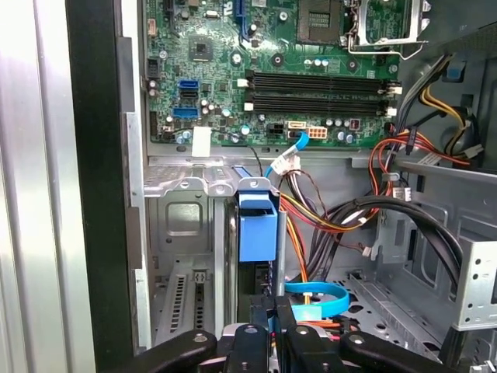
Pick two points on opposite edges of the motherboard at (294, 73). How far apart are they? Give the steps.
Real span ≈ 24.4 cm
Edges: (145, 73), (396, 73)
Apparent span = 396 - 145 = 251 px
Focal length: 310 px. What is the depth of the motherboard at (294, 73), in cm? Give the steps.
Depth = focal length × real span / apparent span = 310 × 24.4 / 251 = 30.1 cm
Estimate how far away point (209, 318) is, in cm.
24.2
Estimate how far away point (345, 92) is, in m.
0.301
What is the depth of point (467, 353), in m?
0.226
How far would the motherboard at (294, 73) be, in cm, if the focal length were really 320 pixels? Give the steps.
Depth = focal length × real span / apparent span = 320 × 24.4 / 251 = 31.1 cm
